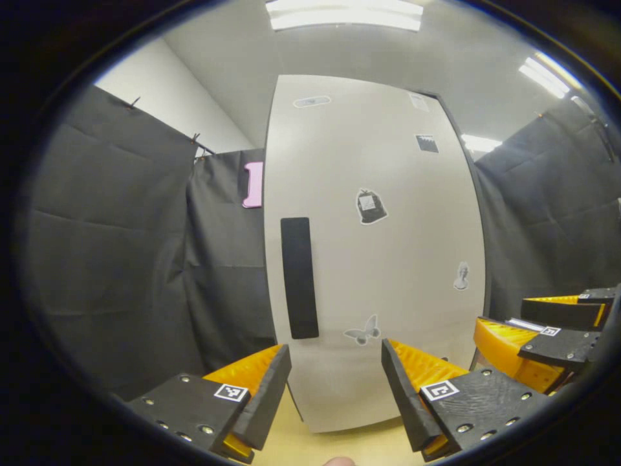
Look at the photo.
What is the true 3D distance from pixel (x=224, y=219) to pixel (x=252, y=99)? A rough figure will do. 216 centimetres.
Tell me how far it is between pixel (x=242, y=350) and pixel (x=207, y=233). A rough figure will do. 75 centimetres.
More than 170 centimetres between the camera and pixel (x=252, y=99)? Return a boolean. True
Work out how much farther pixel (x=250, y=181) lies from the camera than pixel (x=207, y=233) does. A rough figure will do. 17 centimetres.
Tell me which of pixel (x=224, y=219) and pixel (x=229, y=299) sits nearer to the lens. Pixel (x=229, y=299).
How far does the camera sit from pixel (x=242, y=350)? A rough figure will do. 88 centimetres.
